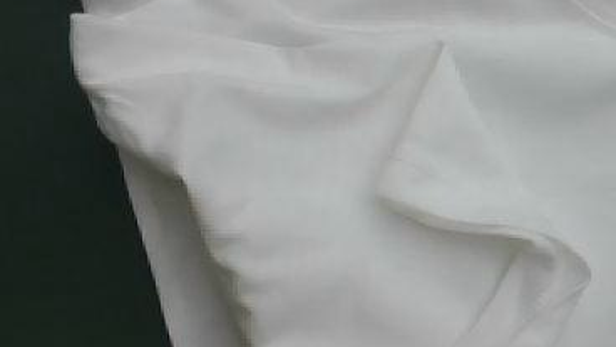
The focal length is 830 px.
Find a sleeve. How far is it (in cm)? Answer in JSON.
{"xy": [404, 287], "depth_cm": 30.0}
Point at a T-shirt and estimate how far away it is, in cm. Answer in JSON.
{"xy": [523, 124], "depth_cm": 31.0}
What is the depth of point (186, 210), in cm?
29.8
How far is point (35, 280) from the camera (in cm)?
29.3
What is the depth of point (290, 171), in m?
0.295
